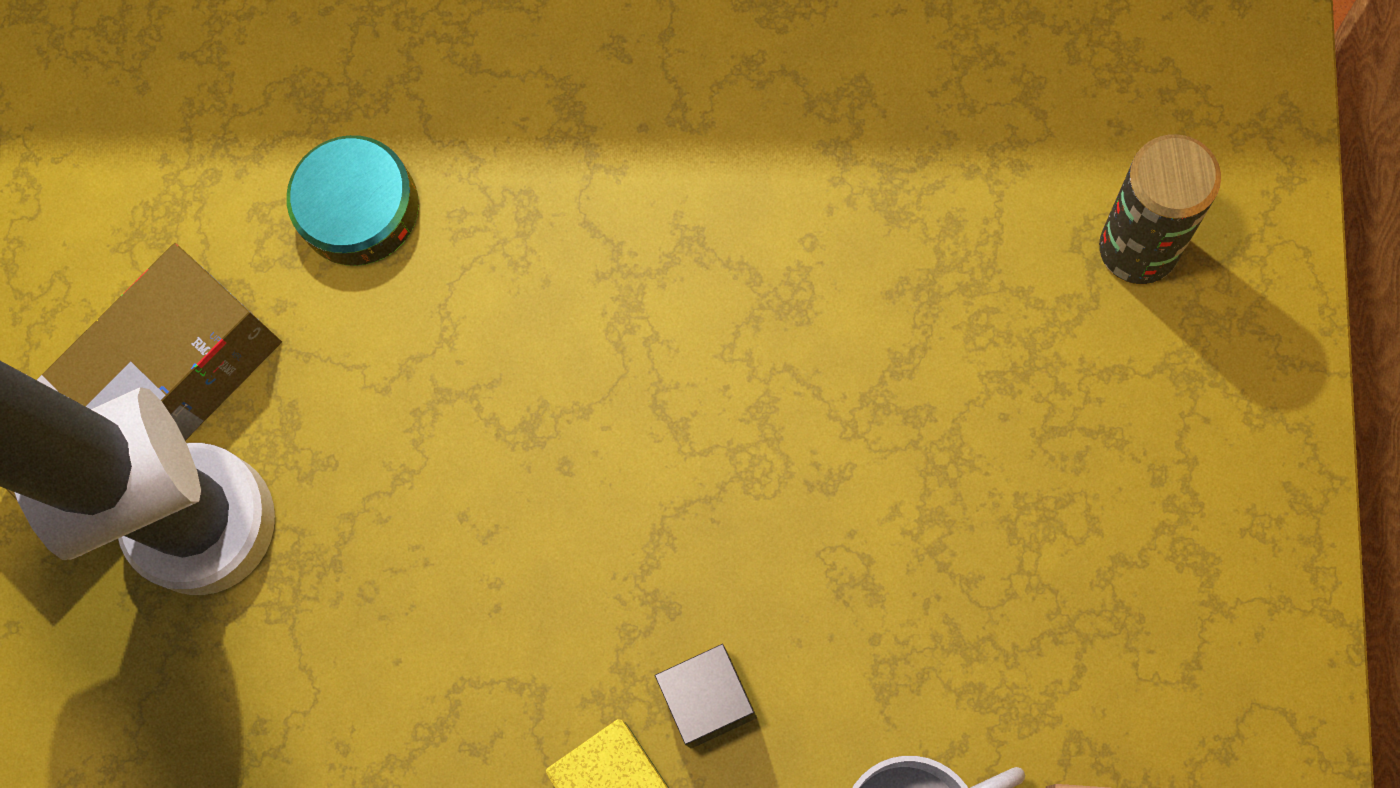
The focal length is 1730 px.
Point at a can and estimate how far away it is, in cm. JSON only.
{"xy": [352, 200], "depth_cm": 116.5}
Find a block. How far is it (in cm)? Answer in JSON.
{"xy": [705, 696], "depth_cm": 105.3}
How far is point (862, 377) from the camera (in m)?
1.143
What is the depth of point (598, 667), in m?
1.109
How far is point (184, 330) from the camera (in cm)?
111.4
